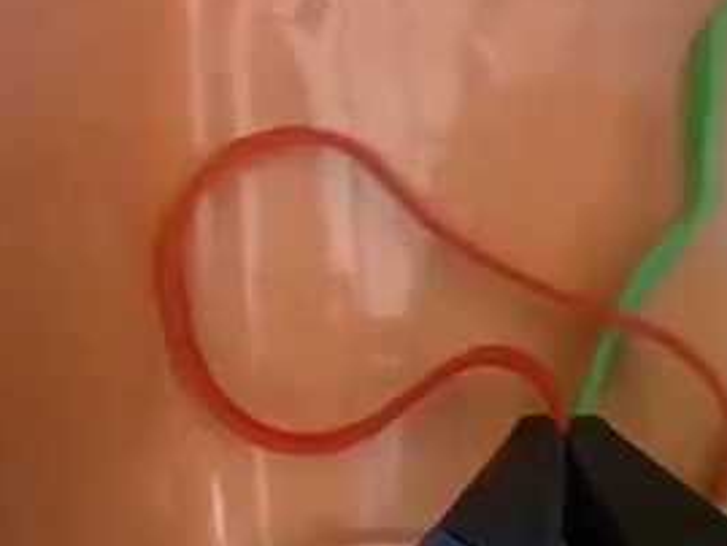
### Camera distance of the surface at x=420, y=33, in cm? Tell me briefly.
It's 11.7 cm away.

### Camera distance of the surface at x=249, y=258, in cm? Tell me briefly.
It's 12.3 cm away.

### Camera distance of the surface at x=190, y=323, in cm? Tell me briefly.
It's 12.5 cm away.

### Camera distance of the surface at x=206, y=368, in cm? Tell me briefly.
It's 12.5 cm away.

### Camera distance of the surface at x=79, y=182, in cm? Tell me briefly.
It's 12.6 cm away.

### Camera distance of the surface at x=541, y=144, in cm? Tell me briefly.
It's 11.4 cm away.

